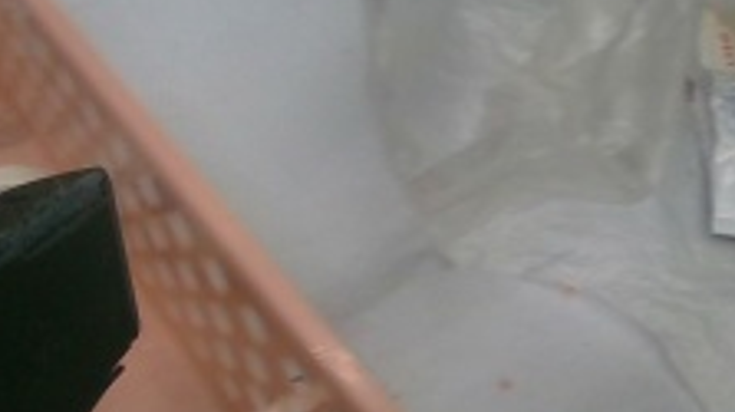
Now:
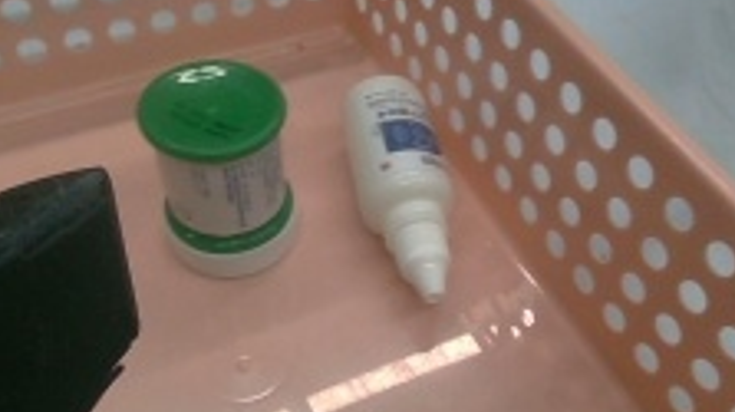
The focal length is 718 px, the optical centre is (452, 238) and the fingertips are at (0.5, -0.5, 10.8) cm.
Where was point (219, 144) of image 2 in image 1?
out of view
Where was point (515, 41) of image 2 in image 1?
[98, 128]
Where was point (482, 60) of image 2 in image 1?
[89, 148]
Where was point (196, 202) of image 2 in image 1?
out of view
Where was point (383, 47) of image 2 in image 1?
[34, 127]
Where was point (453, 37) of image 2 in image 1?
[64, 121]
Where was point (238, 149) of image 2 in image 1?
out of view
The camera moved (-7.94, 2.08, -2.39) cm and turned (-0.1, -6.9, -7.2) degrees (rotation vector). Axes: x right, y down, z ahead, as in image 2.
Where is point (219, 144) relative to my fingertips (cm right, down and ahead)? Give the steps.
Same point in image 1: out of view, so can't triangulate
Depth ≈ 18.7 cm
Right of the camera = (x - centre x) · depth / focal length = (219 - 452) · 18.7 / 718 = -6.1 cm
Down from the camera = (y - centre y) · depth / focal length = (144 - 238) · 18.7 / 718 = -2.4 cm
From the fingertips = (right, down, depth) - fingertips = (-6.1, -2.4, 18.7) - (0.5, -0.5, 10.8) = (-6.6, -1.9, 7.9) cm
Between the fingers? no
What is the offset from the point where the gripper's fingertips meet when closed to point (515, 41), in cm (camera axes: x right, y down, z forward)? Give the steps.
Same point in image 1: (98, 128)
Lens distortion: small
With the camera's turn undone = (98, 128) rotated by (0.1, 6.9, 7.2) degrees = (215, 96)
Parallax in x = 215 - 515 = -300 px
Pixels from centre = 215 - 452 = -237 px
Depth = (focal length · move right - pixels from centre · move ahead) / parallax = (718 · (-7.94) - (-237) · (-2.39)) / (-300) = (-5700.92 - 566.43) / (-300) = -6267.35 / (-300) = 20.9 cm
Right of the camera = (x - centre x) · depth / focal length = (515 - 452) · 20.9 / 718 = 1.8 cm
Down from the camera = (y - centre y) · depth / focal length = (41 - 238) · 20.9 / 718 = -5.7 cm
From the fingertips = (right, down, depth) - fingertips = (1.8, -5.7, 20.9) - (0.5, -0.5, 10.8) = (1.3, -5.2, 10.1) cm
Between the fingers? no
